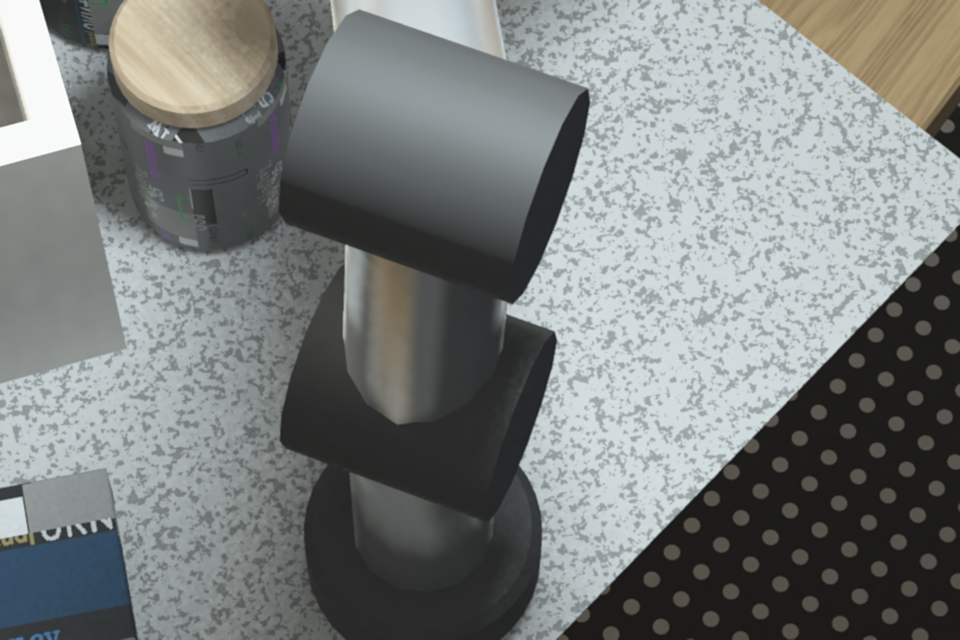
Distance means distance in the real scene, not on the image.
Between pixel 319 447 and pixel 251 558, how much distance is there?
169 millimetres

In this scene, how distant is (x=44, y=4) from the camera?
1298 millimetres

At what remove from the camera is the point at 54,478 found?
47.64 inches

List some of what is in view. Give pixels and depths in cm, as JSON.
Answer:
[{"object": "jar", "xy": [201, 116], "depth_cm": 118.0}]

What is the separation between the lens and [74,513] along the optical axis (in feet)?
3.951

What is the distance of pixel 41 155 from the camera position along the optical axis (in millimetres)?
1106

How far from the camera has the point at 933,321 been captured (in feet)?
7.293

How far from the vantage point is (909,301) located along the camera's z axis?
2.229m

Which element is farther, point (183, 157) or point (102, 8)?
point (102, 8)

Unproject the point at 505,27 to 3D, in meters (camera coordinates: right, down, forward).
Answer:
(0.010, -0.118, 1.322)

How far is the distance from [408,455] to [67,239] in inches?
7.17

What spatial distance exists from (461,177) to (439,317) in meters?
0.075

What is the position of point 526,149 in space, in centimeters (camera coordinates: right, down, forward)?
(1.3, -4.8, 92.7)

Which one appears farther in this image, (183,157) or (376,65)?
(183,157)

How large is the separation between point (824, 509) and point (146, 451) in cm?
99.0

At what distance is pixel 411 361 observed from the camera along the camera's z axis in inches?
39.98

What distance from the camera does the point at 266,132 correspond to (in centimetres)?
121.1

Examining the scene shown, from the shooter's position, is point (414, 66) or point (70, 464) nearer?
point (414, 66)
